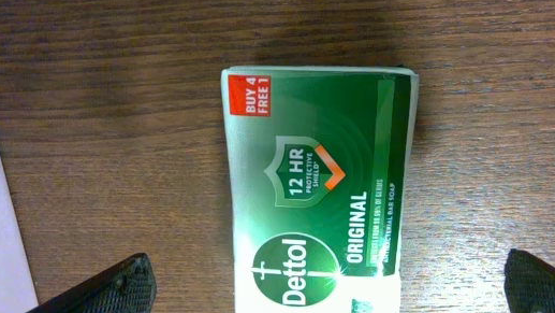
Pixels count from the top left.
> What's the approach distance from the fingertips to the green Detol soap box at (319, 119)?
Approx. 0.020 m
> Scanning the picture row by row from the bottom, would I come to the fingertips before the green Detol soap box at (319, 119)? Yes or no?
Yes
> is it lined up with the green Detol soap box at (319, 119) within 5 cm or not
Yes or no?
Yes
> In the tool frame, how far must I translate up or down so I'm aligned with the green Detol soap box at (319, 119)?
0.037 m up
